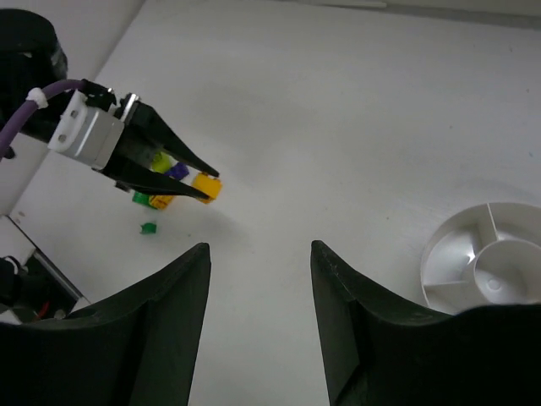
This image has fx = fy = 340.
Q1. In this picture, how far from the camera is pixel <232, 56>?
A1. About 0.673 metres

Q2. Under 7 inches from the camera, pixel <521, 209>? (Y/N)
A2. N

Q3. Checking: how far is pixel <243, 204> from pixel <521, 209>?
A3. About 0.371 metres

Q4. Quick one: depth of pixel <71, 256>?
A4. About 0.682 metres

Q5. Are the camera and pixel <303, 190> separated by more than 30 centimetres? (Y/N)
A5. Y

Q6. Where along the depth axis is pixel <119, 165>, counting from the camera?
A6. About 0.302 metres

